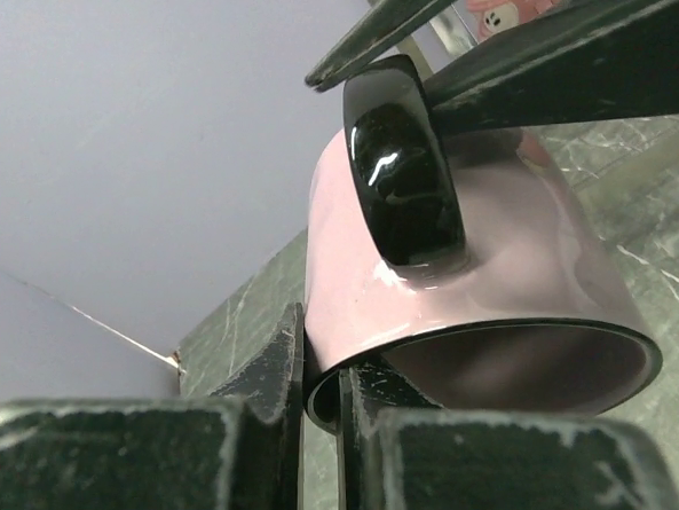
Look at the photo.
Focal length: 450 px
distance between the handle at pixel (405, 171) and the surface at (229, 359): 0.588 meters.
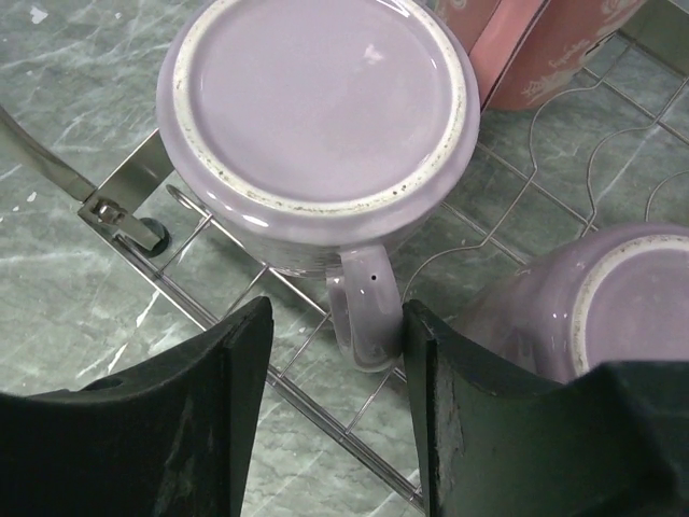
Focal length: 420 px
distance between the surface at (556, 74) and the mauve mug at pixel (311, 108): 0.141 meters.
